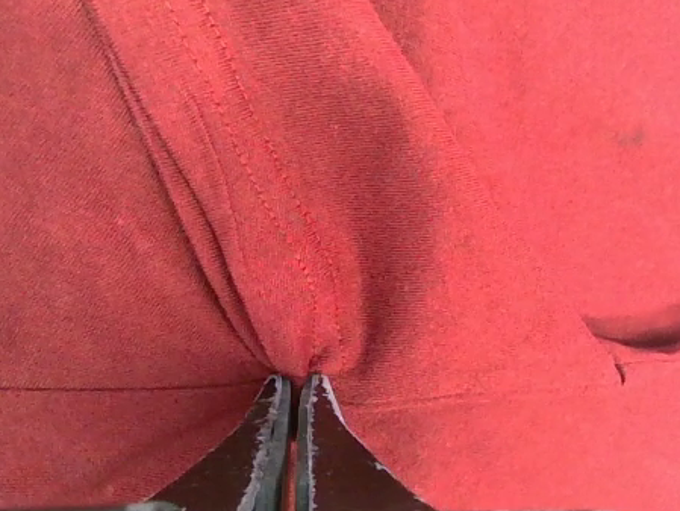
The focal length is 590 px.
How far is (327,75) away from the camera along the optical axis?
0.126m

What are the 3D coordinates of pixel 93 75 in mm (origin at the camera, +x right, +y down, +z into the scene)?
(-49, -36, 118)

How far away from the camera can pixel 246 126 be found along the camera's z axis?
12.6 cm

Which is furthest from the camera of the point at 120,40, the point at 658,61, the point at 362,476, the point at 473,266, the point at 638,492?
the point at 638,492

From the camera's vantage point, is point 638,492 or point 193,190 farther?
point 638,492

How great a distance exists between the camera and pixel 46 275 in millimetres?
124

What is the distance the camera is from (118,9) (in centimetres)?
11.4

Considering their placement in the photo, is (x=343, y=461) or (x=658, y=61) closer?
(x=343, y=461)

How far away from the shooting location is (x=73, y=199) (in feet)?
0.399

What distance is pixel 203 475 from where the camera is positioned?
0.084 meters

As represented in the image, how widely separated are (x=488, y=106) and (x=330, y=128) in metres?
0.045

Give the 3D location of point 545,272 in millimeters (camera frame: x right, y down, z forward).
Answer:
(53, 4, 153)

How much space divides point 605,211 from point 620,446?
3.10 inches

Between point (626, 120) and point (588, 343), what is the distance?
2.46 inches

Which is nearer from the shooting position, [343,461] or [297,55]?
[343,461]

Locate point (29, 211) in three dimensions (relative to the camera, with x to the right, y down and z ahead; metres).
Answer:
(-0.064, -0.009, 0.120)

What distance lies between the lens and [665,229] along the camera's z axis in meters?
0.178

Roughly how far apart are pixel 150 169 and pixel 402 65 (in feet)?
0.189

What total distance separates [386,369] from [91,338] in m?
0.070

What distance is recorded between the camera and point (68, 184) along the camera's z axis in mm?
121

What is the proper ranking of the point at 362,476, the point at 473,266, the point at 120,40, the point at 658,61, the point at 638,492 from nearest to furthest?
the point at 362,476 → the point at 120,40 → the point at 473,266 → the point at 658,61 → the point at 638,492

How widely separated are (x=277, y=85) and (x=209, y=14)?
0.019m

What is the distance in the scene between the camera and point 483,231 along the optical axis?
0.466 feet
